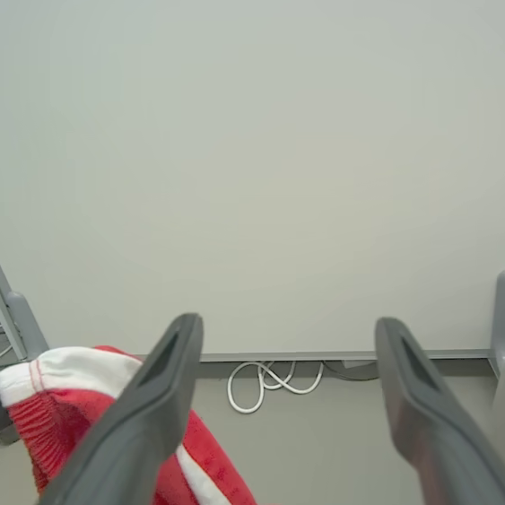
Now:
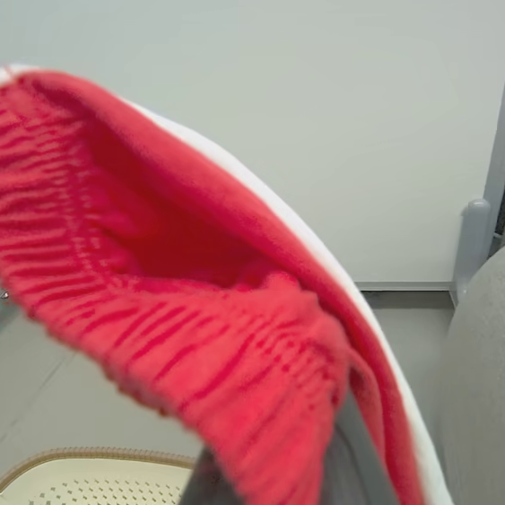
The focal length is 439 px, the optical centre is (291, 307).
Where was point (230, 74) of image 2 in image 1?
[277, 166]
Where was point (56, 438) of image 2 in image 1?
out of view
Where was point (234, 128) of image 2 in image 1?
[279, 211]
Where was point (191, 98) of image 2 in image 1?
[241, 186]
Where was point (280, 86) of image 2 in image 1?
[321, 174]
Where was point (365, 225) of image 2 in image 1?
[401, 296]
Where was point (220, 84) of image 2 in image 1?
[267, 174]
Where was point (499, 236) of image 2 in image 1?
out of view
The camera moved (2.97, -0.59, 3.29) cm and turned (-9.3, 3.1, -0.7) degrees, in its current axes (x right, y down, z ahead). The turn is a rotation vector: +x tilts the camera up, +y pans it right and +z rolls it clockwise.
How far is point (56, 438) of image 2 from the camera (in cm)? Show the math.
In image 1: out of view, so can't triangulate
Estimated depth ≈ 69.1 cm
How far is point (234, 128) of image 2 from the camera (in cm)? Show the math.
In image 1: (279, 211)
Lens distortion: small
With the camera's turn undone = (279, 211) rotated by (9.3, -3.1, 0.7) degrees = (256, 132)
Disparity in x = 256 − 234 = 22 px
Pixels from centre = 256 − 291 = -35 px
Depth = (focal length × move right − pixels from centre × move ahead) / disparity = (439 × 2.97 − (-35) × 3.29) / 22 = (1303.83 − (-115.15)) / 22 = 1418.98 / 22 = 64.5 cm
